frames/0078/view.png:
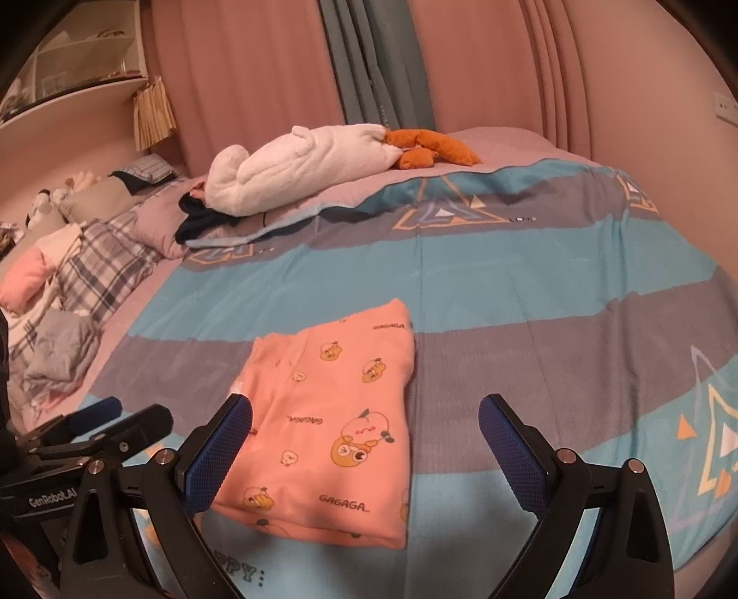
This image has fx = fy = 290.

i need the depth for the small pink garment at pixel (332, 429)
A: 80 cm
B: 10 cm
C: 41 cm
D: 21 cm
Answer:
D
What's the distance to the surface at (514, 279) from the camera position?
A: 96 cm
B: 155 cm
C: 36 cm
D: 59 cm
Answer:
C
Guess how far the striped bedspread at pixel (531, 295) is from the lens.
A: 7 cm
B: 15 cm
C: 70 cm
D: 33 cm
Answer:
D
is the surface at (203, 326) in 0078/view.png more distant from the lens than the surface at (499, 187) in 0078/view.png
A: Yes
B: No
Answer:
B
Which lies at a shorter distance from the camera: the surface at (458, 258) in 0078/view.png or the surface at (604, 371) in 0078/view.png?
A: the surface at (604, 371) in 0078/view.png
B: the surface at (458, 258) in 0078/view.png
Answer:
A
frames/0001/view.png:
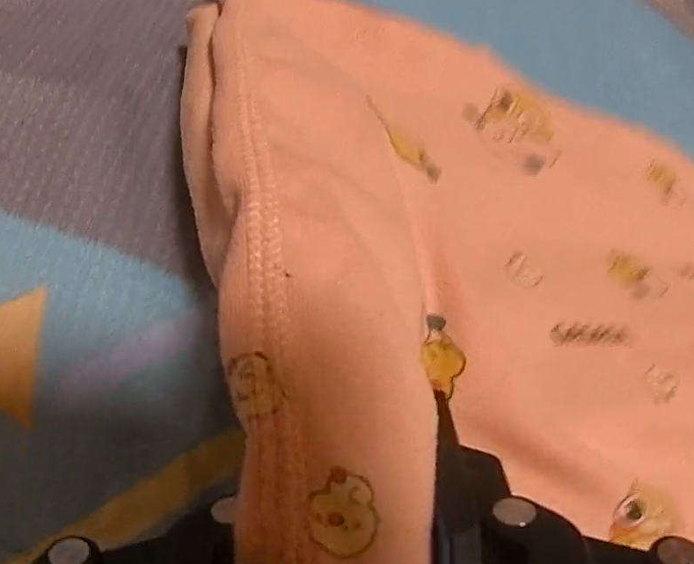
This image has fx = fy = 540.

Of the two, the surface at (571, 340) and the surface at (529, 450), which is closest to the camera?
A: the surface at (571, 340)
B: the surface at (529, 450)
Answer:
B
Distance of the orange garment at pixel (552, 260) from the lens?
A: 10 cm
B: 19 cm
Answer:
B
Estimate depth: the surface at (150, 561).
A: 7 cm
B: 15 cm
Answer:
A
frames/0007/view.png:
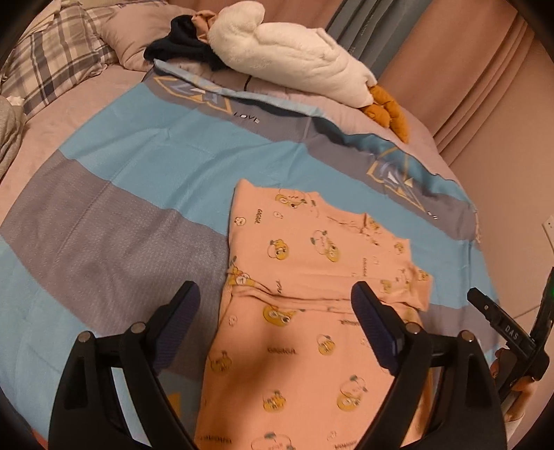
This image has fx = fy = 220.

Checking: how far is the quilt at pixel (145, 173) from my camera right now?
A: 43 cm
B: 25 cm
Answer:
B
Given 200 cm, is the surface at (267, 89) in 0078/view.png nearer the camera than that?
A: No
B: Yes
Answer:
B
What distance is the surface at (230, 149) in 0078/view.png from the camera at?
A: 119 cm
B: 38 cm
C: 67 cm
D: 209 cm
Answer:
C
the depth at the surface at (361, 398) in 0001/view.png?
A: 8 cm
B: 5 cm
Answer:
A
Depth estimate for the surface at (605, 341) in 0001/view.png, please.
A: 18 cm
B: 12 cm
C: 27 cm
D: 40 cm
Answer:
A
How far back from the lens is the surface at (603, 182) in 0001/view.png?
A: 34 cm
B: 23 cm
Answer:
B
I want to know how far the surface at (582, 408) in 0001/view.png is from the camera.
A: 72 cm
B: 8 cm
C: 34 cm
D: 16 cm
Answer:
D
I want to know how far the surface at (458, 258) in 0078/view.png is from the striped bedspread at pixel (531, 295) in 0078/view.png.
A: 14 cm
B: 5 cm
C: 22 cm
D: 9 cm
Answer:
A
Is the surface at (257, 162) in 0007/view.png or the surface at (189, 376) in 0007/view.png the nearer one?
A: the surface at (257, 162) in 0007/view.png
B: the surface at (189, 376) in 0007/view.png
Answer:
B
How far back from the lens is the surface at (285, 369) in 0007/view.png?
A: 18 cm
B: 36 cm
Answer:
A
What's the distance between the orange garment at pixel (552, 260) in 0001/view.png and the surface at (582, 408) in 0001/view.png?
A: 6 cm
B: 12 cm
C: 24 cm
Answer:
A
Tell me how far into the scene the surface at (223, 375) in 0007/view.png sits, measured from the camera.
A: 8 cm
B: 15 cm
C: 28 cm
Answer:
B
